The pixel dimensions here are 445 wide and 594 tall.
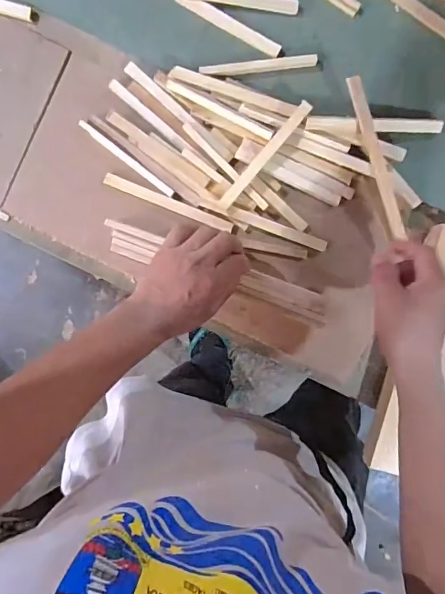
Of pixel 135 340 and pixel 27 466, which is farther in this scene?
pixel 135 340

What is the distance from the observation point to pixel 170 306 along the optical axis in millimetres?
446

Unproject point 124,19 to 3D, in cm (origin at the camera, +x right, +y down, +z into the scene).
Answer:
(-11.8, -33.2, 52.4)

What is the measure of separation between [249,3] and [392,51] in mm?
178

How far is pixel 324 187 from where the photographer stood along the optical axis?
1.736 ft

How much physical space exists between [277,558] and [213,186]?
1.284 feet

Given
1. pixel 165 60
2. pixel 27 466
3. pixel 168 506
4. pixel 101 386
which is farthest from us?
pixel 165 60

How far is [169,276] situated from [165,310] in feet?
0.124

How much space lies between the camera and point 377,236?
1.790 ft

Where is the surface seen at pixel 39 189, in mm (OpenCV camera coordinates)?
(-228, -135, 547)

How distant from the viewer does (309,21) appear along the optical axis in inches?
20.54

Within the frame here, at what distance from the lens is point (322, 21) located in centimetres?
52.1

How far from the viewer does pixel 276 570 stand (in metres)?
0.278

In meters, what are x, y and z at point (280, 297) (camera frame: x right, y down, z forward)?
(0.071, 0.001, 0.541)

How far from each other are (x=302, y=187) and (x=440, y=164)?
7.12 inches

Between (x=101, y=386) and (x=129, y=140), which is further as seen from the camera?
(x=129, y=140)

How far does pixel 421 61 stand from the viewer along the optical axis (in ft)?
1.688

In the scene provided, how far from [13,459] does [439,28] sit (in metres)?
0.636

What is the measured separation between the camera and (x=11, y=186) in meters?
0.546

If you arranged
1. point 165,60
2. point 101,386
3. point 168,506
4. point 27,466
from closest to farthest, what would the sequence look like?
1. point 168,506
2. point 27,466
3. point 101,386
4. point 165,60

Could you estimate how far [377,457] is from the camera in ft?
1.787

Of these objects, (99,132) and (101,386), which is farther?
(99,132)

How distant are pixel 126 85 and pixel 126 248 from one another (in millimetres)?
194
